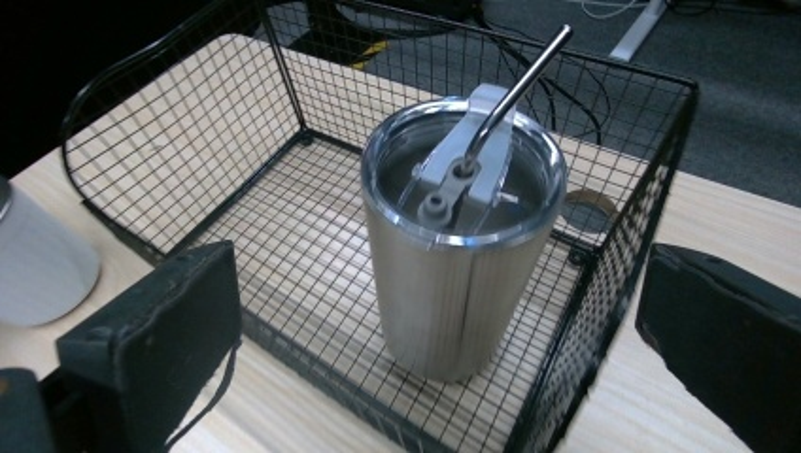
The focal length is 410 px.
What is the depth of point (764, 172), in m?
1.144
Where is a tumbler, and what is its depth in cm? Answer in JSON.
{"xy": [460, 246], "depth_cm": 15.3}
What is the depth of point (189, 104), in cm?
50.1
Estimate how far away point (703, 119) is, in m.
1.278
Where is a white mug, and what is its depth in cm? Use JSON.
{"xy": [36, 259], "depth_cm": 30.1}
